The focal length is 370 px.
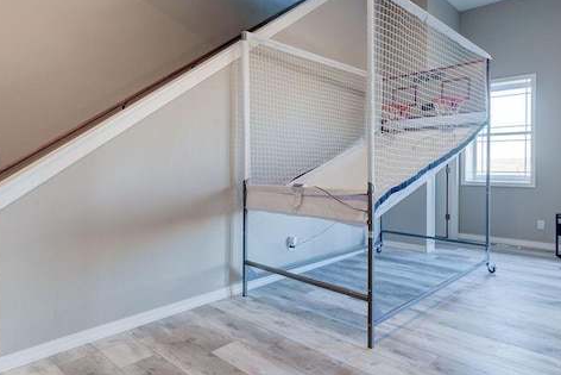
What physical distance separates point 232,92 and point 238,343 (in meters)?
1.91

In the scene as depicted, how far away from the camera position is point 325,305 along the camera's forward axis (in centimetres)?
294

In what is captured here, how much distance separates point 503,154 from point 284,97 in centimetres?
357

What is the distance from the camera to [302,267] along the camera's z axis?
383 centimetres

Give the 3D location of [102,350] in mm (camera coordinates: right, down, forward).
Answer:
(-1047, 957, 2239)

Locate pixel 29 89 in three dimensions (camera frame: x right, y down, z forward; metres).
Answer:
(-2.09, -0.82, 3.08)

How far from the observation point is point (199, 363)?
2081 millimetres

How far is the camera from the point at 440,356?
2.13 metres

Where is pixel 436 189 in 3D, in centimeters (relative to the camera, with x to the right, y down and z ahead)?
(215, 3, 505)

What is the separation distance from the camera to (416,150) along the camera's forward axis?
3162 millimetres

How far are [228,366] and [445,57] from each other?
4141 mm

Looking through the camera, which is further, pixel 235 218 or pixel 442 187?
pixel 442 187

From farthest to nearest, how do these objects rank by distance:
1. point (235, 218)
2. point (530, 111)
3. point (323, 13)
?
point (530, 111) > point (323, 13) > point (235, 218)

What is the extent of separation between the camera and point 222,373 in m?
1.99

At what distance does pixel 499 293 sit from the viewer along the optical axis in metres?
3.17

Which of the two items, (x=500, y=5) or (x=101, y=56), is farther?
(x=500, y=5)

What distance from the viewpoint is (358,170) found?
3.76 m

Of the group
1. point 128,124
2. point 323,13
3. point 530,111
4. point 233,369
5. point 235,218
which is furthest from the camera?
point 530,111

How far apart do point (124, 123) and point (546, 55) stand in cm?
525

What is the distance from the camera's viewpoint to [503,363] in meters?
2.04

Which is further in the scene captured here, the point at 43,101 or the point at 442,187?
the point at 442,187

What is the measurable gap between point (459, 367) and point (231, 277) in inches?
70.3

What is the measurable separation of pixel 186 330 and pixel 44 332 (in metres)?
0.80
